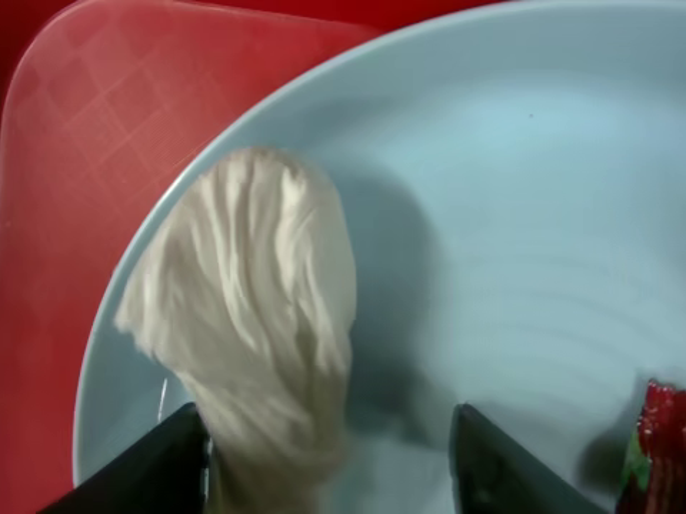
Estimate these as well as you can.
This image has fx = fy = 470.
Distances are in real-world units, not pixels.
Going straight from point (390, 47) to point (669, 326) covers 0.075 m.
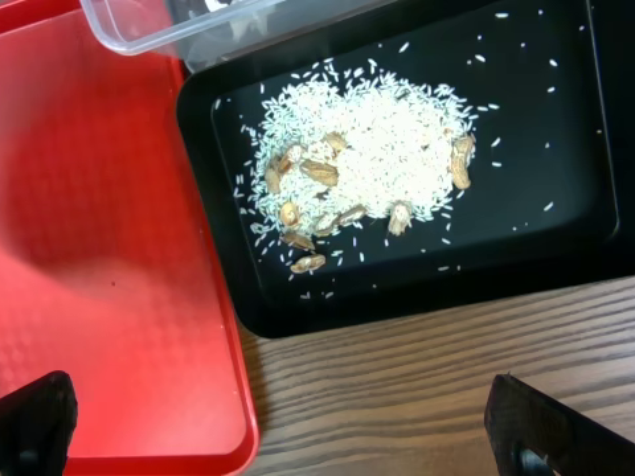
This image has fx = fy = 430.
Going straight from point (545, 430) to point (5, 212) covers 0.415 m.
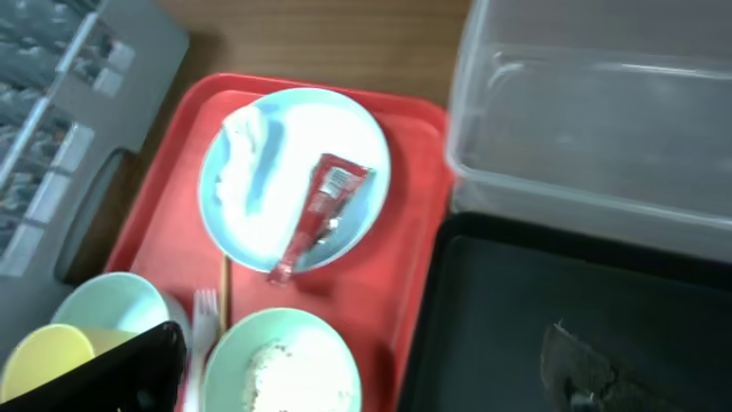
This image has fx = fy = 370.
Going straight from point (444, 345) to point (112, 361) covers 0.265 m.
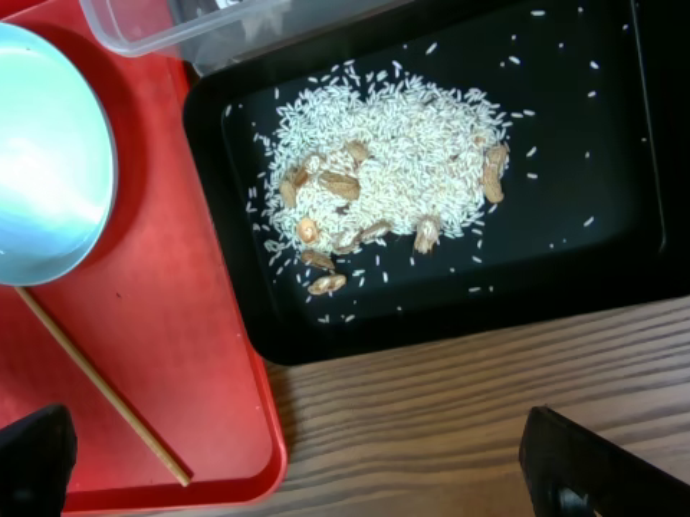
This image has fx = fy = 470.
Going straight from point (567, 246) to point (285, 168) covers 0.184 m.
